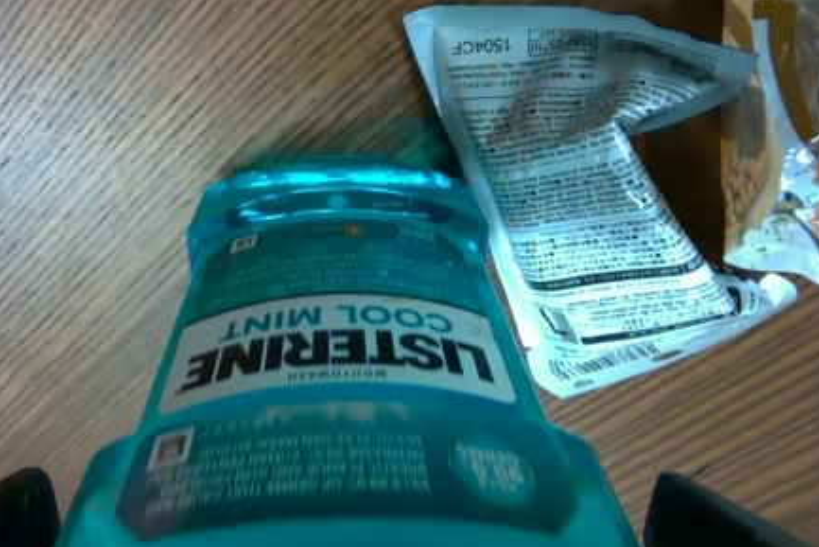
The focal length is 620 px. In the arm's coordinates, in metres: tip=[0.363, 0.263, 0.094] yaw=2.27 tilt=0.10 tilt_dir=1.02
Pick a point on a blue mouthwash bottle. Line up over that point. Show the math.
Blue mouthwash bottle: at (347, 477)
Going straight down, the gripper lands at: (342, 216)
Offset right in the image ≈ -0.002 m
Offset up in the image ≈ 0.018 m (measured in the arm's xy plane; from this camera angle, the point appears below the landing spot)
Image right, in the arm's axes = (cos(yaw), sin(yaw)) = (cos(2.27), sin(2.27)) = (-0.644, 0.765)
Image up, in the arm's axes = (-sin(yaw), cos(yaw)) = (-0.765, -0.644)
Move = offset right · image right + offset up · image up = -0.002 · (-0.644, 0.765) + 0.018 · (-0.765, -0.644) = (-0.012, -0.013) m
New position = tip + move = (0.363, 0.263) + (-0.012, -0.013) = (0.351, 0.250) m
Length of the move = √((-0.012)² + (-0.013)²) = 0.018 m
Lined up already (within 0.02 m)? 0.018 < 0.02, so yes
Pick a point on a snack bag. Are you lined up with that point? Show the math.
Snack bag: at (553, 78)
Going straight down, the gripper lands at: (342, 216)
Offset right in the image ≈ 0.049 m
Offset up in the image ≈ 0.046 m
Image right, in the arm's axes = (cos(yaw), sin(yaw)) = (cos(2.27), sin(2.27)) = (-0.644, 0.765)
Image up, in the arm's axes = (-sin(yaw), cos(yaw)) = (-0.765, -0.644)
Move = offset right · image right + offset up · image up = 0.049 · (-0.644, 0.765) + 0.046 · (-0.765, -0.644) = (-0.067, 0.008) m
New position = tip + move = (0.363, 0.263) + (-0.067, 0.008) = (0.296, 0.271) m
Length of the move = √((-0.067)² + 0.008²) = 0.067 m
Lined up (within 0.02 m)? 0.067 ≥ 0.02, so no
